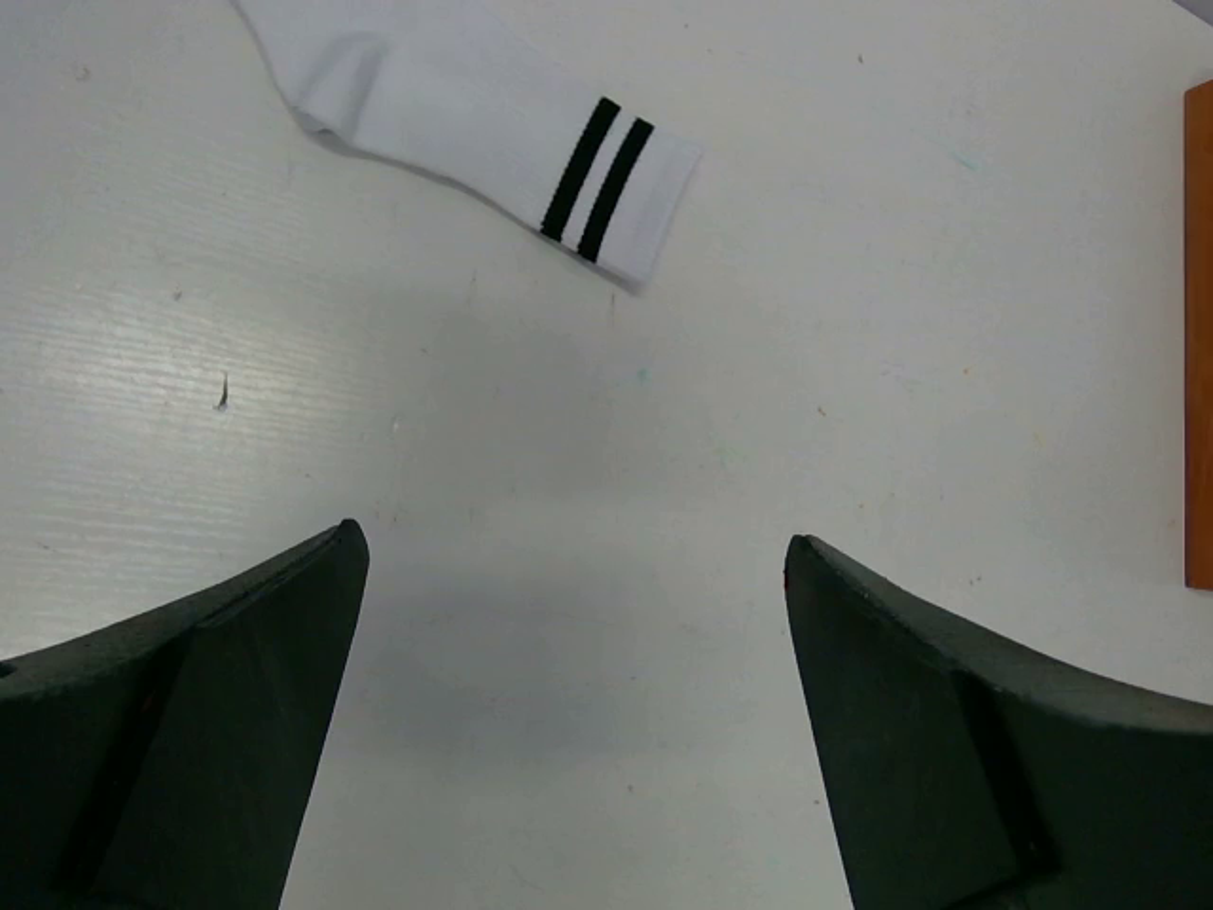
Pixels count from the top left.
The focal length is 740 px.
**Question:** In this image, is the striped cuff seen at (626, 179) narrower than 10 cm?
**Answer:** yes

